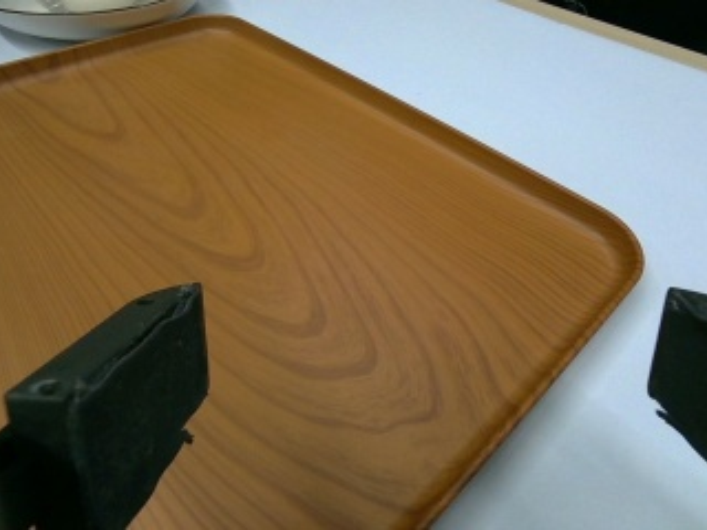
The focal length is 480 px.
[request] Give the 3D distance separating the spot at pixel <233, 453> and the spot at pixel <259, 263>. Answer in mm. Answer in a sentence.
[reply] The distance of the spot at pixel <233, 453> from the spot at pixel <259, 263> is about 86 mm.
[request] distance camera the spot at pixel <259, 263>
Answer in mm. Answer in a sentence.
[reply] The distance from the camera to the spot at pixel <259, 263> is 222 mm.
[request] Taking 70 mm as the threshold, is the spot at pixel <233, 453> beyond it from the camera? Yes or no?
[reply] yes
